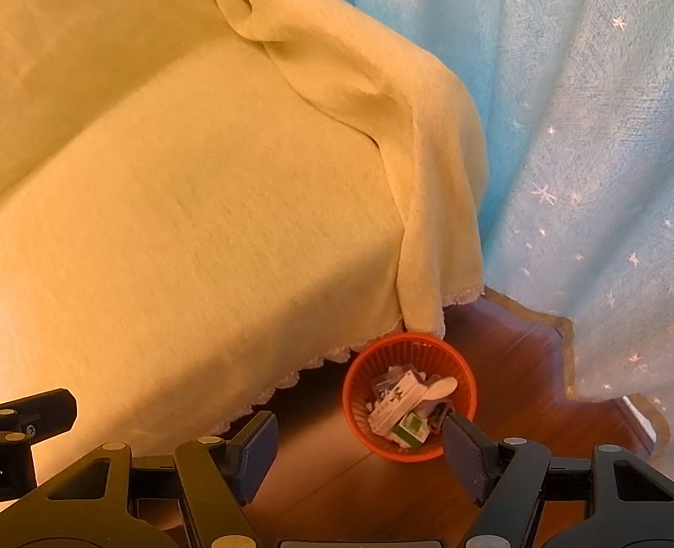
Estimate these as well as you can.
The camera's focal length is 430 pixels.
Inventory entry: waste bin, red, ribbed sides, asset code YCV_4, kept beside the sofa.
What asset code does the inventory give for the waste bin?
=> The asset code given for the waste bin is YCV_4.
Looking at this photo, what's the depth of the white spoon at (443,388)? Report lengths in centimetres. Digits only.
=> 69.5
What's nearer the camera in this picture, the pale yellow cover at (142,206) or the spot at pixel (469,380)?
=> pale yellow cover at (142,206)
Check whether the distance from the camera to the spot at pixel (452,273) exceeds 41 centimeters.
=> yep
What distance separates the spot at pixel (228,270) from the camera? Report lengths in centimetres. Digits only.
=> 51.4
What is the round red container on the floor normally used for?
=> It is normally used for holding rubbish until it is thrown out.
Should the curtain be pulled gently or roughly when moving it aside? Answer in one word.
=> Gently
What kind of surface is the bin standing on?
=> It is standing on a brown floor that looks like wood.
